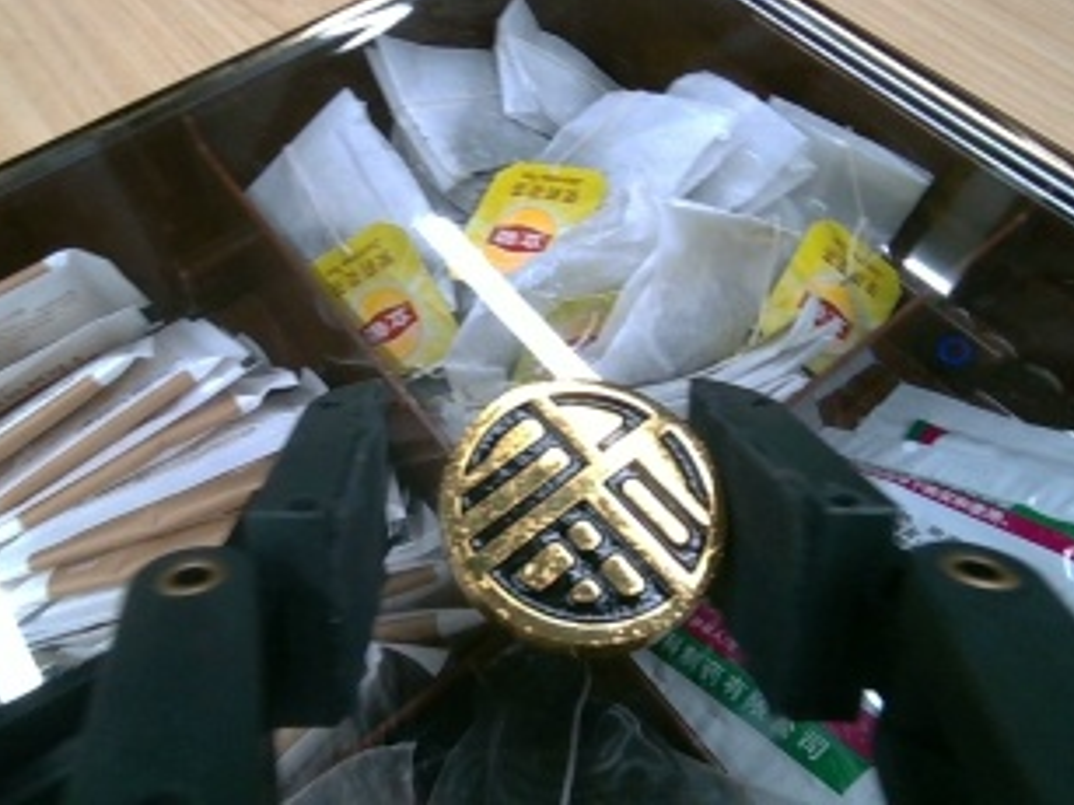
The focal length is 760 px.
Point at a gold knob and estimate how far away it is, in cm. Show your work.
Position in the image: (582, 512)
Edges: (582, 379), (582, 645)
Size in pixels = 645 - 379 = 266 px
Real size: about 3.1 cm
Depth = focal length * real size / size in pixels = 760 * 3.1 / 266 = 8.9 cm
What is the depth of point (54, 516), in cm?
13.5
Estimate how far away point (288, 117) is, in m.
0.175
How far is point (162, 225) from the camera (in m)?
0.172
